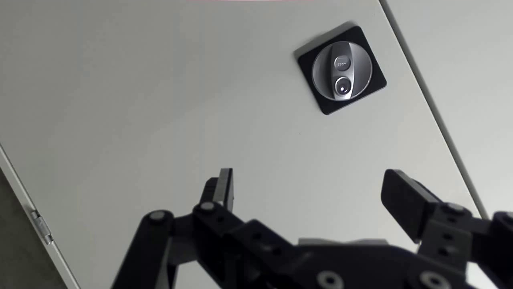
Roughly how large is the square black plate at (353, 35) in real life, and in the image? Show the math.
Actual span ≈ 8.5 cm
Opposite edges: (327, 41), (356, 100)
Apparent span = sqrt((356 - 327)^2 + (100 - 41)^2) = 66 px
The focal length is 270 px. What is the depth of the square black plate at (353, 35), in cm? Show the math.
Distance = focal length * actual span / apparent span = 270 * 8.5 / 66 = 34.8 cm
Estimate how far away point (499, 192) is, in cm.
35.0
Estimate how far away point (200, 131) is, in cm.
39.8
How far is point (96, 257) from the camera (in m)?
0.46
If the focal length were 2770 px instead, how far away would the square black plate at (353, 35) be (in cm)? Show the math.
Distance = focal length * actual span / apparent span = 2770 * 8.5 / 66 = 356.7 cm
